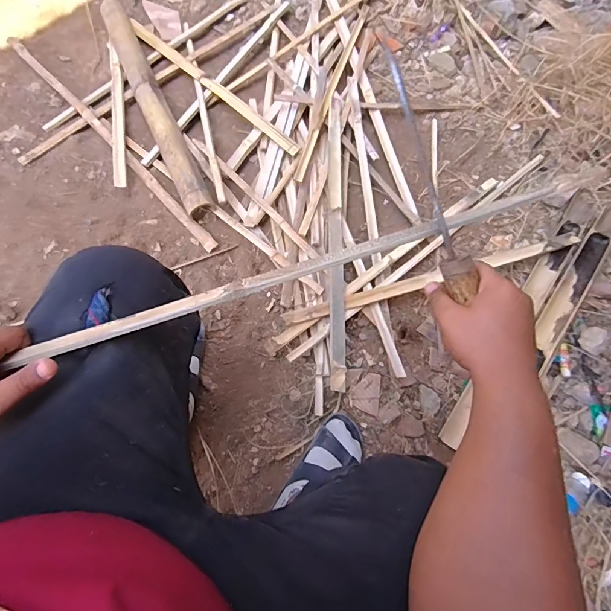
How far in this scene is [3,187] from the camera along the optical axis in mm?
919

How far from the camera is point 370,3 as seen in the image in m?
1.256

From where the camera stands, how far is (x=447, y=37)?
1.254m

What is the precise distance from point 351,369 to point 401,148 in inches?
26.29

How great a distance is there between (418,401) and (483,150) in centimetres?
75.6

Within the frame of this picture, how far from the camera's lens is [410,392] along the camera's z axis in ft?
2.835

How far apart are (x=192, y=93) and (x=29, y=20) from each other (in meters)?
0.629

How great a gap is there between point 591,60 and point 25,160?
1553 millimetres

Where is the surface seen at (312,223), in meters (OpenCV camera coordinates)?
(0.013, -0.193, 0.924)

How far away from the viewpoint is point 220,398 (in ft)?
2.660

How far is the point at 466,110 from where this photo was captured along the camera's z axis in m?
1.183

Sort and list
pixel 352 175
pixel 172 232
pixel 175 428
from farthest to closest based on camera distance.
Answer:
pixel 352 175 → pixel 172 232 → pixel 175 428

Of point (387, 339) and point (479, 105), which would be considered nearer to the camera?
point (387, 339)

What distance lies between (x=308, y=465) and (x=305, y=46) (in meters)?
1.140

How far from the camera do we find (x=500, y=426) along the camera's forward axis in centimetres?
32.4

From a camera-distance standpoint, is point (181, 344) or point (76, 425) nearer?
point (76, 425)

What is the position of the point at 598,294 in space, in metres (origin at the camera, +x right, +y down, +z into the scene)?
(0.685, -0.028, 0.972)

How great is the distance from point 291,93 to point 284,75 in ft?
0.202

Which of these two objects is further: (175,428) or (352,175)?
(352,175)

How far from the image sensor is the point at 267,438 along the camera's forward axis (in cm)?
78.3

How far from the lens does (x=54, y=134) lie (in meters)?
0.979

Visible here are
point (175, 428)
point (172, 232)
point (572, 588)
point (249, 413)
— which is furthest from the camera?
point (172, 232)

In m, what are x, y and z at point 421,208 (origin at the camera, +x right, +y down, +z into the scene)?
(0.307, -0.261, 1.069)
